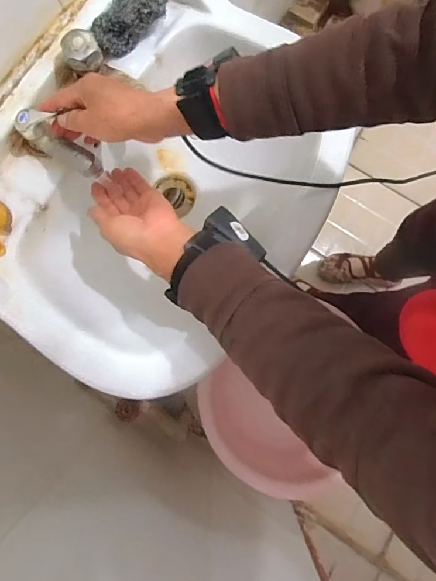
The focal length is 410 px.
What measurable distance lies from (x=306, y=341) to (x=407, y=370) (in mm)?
65

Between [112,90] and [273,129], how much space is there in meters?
0.146

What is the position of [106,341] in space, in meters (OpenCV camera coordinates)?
(-0.122, 0.048, 0.461)

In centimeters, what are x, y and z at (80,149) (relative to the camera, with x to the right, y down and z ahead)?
(-14.7, -15.2, 40.9)

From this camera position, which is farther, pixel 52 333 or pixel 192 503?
pixel 192 503

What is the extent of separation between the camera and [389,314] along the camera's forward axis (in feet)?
2.387

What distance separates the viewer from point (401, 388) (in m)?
0.273

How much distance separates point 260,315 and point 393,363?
94mm

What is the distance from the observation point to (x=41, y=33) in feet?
1.353

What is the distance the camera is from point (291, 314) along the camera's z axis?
0.319m

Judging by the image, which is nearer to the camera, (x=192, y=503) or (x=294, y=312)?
(x=294, y=312)

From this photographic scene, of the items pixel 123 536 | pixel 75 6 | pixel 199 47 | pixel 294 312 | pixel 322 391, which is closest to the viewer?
pixel 322 391

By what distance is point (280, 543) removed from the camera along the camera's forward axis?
926mm

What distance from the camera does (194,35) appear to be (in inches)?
18.18

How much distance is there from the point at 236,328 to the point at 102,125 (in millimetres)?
206

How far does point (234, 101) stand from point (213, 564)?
0.677 m

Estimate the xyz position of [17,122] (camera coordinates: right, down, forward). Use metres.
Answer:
(-0.210, -0.177, 0.393)

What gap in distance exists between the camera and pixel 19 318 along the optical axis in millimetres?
452

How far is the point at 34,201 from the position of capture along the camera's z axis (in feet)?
1.489

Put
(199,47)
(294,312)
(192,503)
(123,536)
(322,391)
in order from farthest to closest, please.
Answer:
1. (192,503)
2. (123,536)
3. (199,47)
4. (294,312)
5. (322,391)

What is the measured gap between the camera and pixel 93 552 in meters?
0.569

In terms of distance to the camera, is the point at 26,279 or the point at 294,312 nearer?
the point at 294,312

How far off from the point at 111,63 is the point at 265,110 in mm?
275
